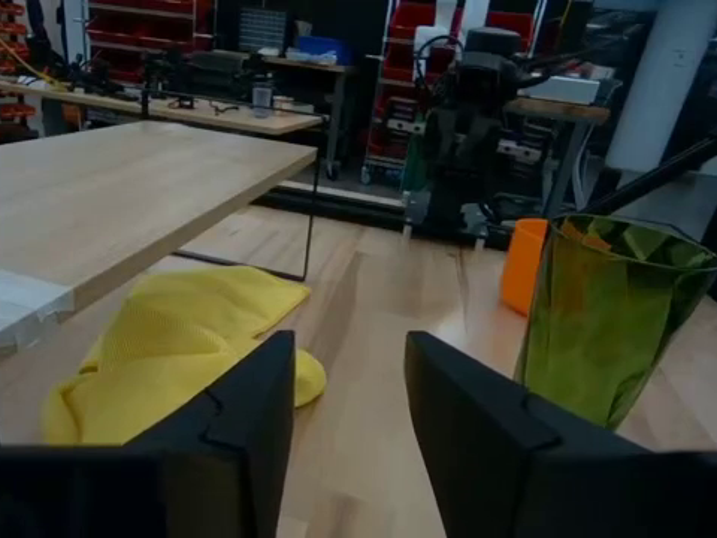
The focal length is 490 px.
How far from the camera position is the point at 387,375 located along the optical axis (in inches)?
15.95

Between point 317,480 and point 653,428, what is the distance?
0.943 ft

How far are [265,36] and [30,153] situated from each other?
11.752 feet

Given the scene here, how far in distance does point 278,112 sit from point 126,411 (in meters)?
2.152

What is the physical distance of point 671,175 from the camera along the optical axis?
2.240ft

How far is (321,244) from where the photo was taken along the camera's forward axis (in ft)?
2.131

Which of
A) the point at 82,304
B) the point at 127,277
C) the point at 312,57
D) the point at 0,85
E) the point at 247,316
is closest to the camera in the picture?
the point at 82,304

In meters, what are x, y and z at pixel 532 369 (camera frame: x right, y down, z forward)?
(0.117, 0.069, 0.339)

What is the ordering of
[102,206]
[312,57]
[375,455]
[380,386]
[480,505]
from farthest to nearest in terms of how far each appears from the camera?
[312,57], [380,386], [375,455], [102,206], [480,505]

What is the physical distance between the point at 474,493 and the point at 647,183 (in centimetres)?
72.9

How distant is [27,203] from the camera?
24.3cm

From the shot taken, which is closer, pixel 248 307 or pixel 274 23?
pixel 248 307

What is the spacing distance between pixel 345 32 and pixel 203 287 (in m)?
3.486

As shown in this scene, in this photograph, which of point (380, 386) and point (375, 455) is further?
point (380, 386)

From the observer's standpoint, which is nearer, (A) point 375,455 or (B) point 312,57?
(A) point 375,455

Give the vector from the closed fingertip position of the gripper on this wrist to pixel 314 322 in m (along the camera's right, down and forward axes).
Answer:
(-0.043, 0.031, 0.351)

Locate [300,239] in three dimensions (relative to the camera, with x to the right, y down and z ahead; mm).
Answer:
(-81, -40, 662)

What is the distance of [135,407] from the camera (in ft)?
0.939

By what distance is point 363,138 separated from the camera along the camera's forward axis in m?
3.717

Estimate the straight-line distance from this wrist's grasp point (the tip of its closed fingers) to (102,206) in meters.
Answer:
0.210

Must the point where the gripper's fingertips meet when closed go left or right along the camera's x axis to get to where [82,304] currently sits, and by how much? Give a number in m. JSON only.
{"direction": "left", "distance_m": 0.107}

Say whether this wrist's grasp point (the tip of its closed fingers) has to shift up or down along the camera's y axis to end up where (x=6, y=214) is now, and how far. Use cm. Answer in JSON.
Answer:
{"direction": "up", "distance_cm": 4.7}

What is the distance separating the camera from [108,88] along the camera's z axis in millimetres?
2221

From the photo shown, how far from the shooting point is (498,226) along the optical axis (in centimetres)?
76.0

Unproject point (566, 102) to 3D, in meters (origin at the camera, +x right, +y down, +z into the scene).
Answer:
(0.834, -0.672, 2.026)

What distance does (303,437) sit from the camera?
32.5 centimetres

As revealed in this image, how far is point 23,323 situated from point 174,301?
9.83 inches
